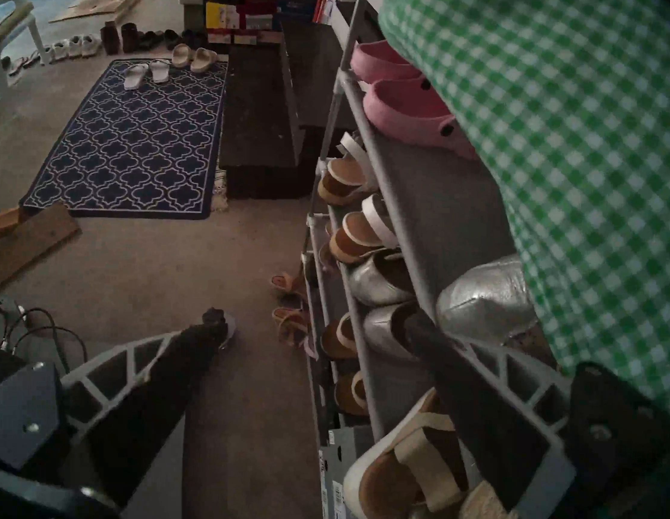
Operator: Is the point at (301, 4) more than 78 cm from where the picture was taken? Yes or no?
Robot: yes
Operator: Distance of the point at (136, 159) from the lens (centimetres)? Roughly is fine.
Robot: 109 cm
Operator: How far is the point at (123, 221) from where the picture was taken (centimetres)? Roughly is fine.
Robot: 95 cm
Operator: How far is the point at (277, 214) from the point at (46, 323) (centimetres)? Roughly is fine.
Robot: 83 cm
